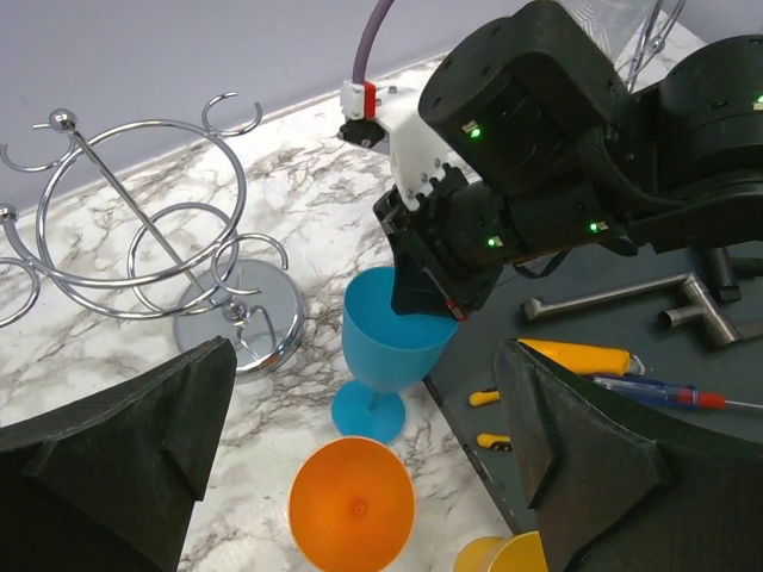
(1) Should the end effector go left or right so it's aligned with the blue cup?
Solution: Right.
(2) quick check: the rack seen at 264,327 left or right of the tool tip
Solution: Left.
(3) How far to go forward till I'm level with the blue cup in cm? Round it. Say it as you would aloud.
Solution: Nine centimetres.
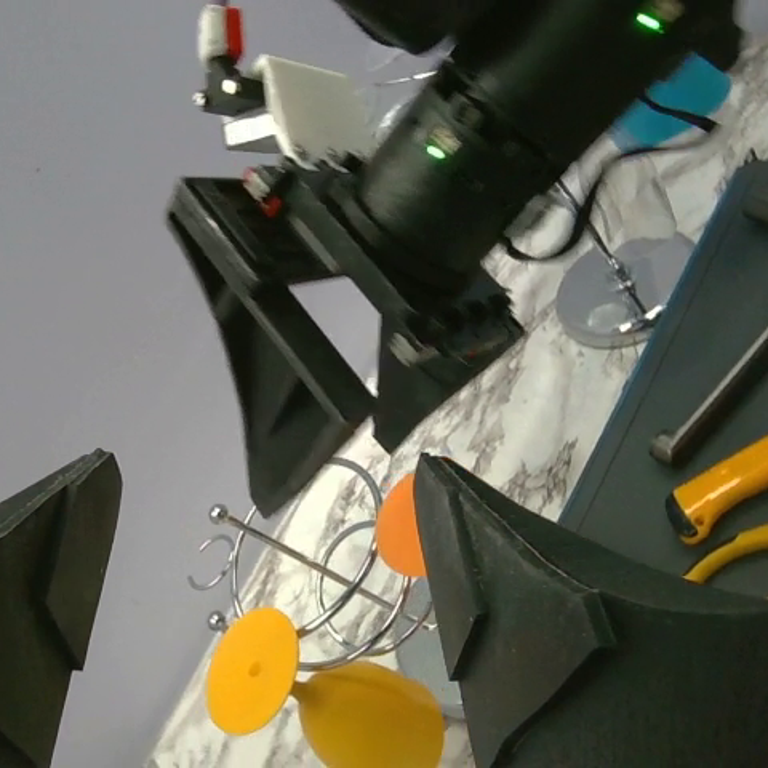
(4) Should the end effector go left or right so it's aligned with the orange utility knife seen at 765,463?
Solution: Right.
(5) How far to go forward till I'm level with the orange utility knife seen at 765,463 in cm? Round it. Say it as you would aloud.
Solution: Sixteen centimetres.
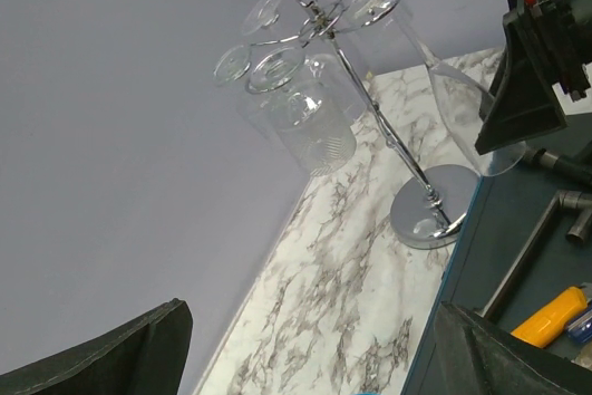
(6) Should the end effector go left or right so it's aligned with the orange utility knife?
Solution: Right.
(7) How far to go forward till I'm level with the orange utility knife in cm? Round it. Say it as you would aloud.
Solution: Fourteen centimetres.
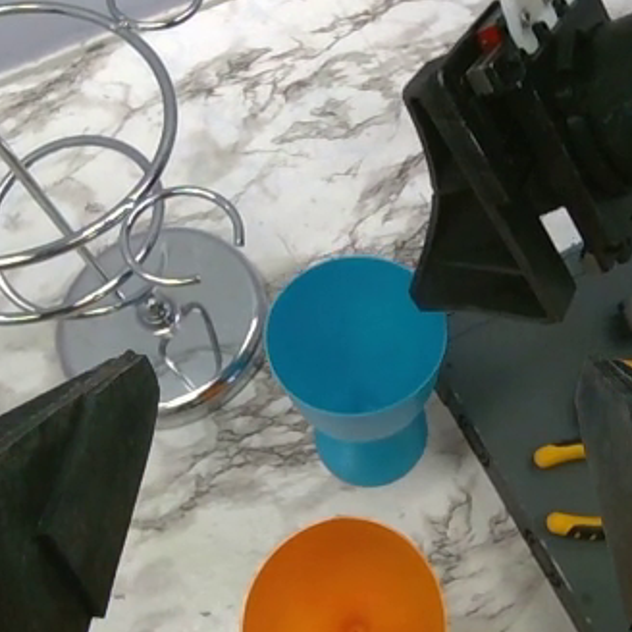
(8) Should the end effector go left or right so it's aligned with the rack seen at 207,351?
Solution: Left.
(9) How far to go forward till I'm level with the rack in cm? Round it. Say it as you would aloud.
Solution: Twenty-one centimetres.
